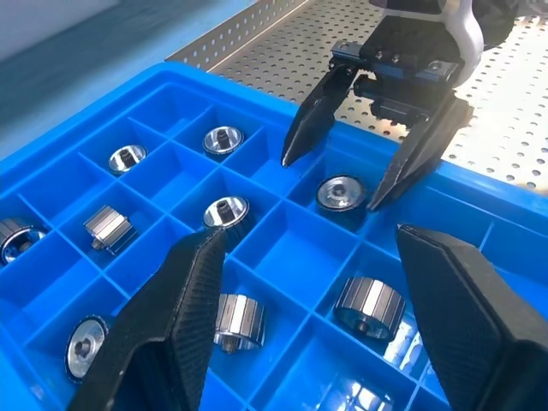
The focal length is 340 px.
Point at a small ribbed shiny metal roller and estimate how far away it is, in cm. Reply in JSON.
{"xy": [370, 307], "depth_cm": 17.3}
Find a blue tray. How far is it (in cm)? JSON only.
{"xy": [294, 263], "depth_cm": 22.0}
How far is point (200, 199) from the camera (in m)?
0.236
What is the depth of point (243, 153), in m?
0.255
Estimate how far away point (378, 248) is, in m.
0.190
